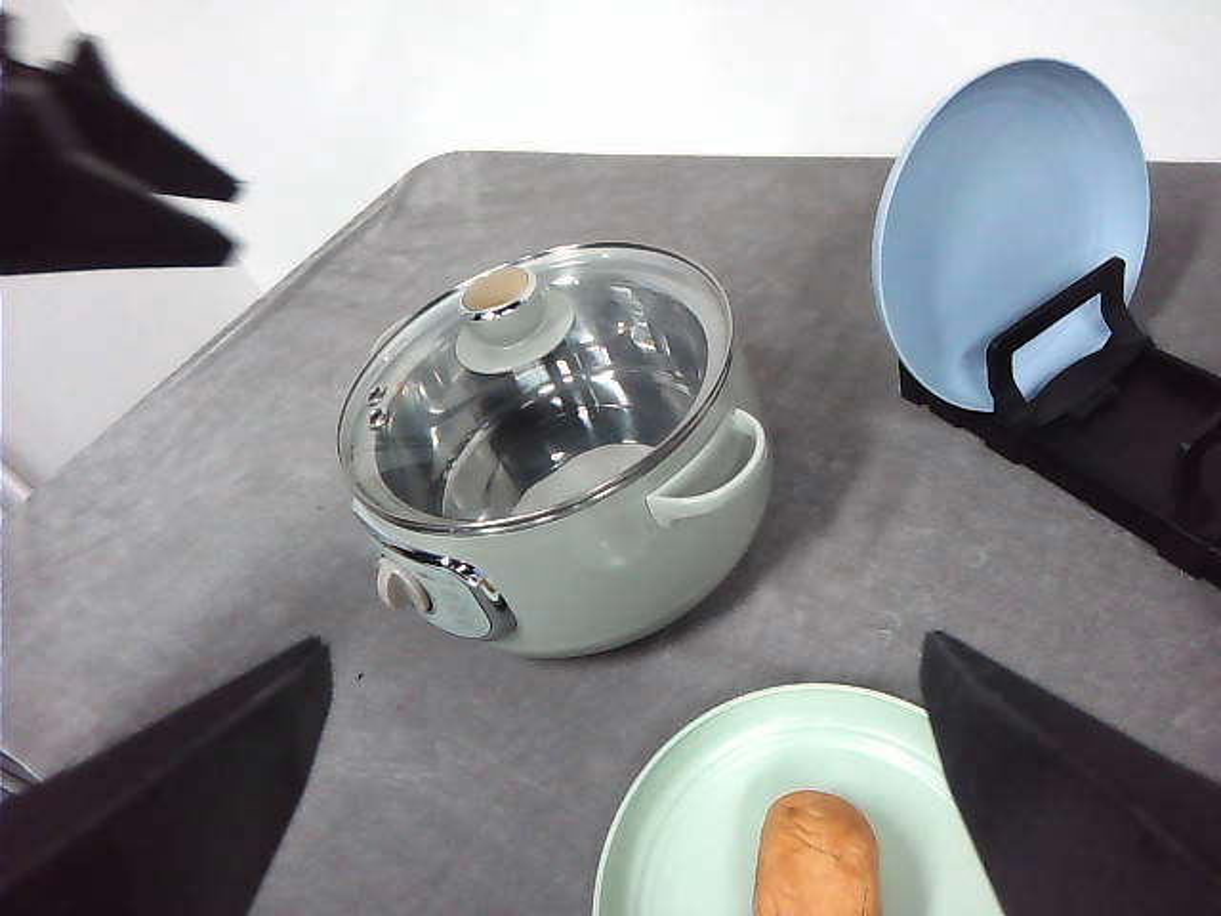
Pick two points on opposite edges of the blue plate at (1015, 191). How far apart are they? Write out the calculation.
Physical size ≈ 19.3 cm
Edge pixels: (885, 323), (1130, 122)
Size in pixels = √((1130 - 885)² + (323 - 122)²) = 317 px
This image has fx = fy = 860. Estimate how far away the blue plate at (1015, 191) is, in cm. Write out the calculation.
Distance from the camera = focal length · physical size / size in pixels = 860 · 19.3 / 317 = 52.4 cm
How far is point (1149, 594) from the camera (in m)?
0.45
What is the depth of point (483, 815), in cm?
46.7
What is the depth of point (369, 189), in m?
1.24
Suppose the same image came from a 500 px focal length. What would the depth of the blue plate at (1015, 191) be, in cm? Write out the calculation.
Distance from the camera = focal length · physical size / size in pixels = 500 · 19.3 / 317 = 30.4 cm
